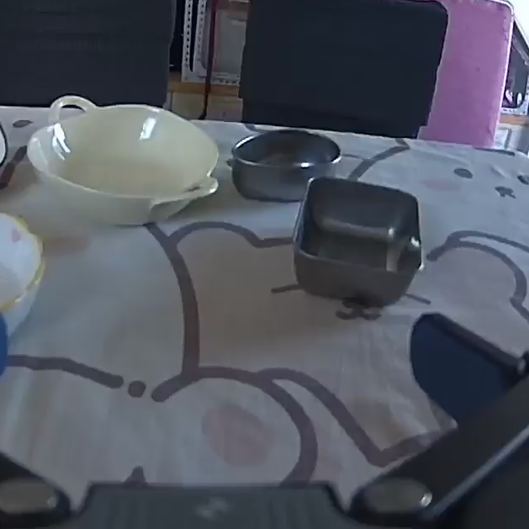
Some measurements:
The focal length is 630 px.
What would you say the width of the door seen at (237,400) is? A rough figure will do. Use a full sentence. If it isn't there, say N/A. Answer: N/A
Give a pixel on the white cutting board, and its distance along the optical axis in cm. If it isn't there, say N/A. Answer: N/A
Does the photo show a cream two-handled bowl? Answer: Yes.
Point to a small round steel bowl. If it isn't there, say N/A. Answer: (285,163)
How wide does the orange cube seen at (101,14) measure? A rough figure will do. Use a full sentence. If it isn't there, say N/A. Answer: N/A
